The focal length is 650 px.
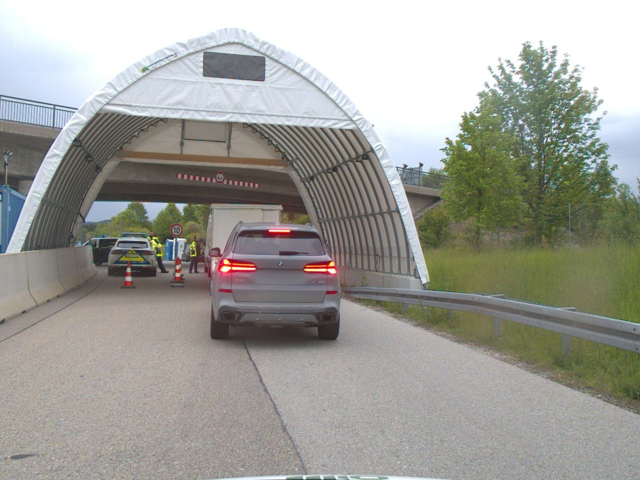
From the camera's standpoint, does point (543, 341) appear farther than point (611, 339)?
Yes

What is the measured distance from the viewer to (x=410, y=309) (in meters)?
14.5

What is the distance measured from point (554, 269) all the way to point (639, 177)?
52.0m

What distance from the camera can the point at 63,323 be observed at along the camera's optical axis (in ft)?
37.4

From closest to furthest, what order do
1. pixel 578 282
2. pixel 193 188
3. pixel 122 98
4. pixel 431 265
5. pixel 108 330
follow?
pixel 108 330 < pixel 578 282 < pixel 122 98 < pixel 431 265 < pixel 193 188

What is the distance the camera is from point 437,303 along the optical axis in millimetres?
12594

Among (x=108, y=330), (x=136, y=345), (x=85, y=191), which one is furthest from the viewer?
(x=85, y=191)

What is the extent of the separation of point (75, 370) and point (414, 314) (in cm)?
819

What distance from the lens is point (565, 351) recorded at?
8595 millimetres

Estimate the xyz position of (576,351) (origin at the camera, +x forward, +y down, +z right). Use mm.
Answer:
(8941, 1457, 3510)

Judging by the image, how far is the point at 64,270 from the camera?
58.7 ft

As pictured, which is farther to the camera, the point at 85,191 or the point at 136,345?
the point at 85,191

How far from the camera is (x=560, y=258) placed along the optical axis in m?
15.5

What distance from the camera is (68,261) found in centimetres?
1882

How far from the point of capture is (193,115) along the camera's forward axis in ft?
53.6

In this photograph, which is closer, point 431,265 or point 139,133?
point 431,265

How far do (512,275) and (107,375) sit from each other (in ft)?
32.3

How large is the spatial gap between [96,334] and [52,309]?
3.87m

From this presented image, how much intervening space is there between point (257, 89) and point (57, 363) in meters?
10.6

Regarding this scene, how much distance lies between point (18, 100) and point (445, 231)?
22886mm

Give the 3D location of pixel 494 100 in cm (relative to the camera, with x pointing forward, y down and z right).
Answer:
(3271, -669, 878)

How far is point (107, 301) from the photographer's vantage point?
15258 mm

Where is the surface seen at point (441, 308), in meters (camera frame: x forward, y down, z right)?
(12.90, 1.29, 2.40)
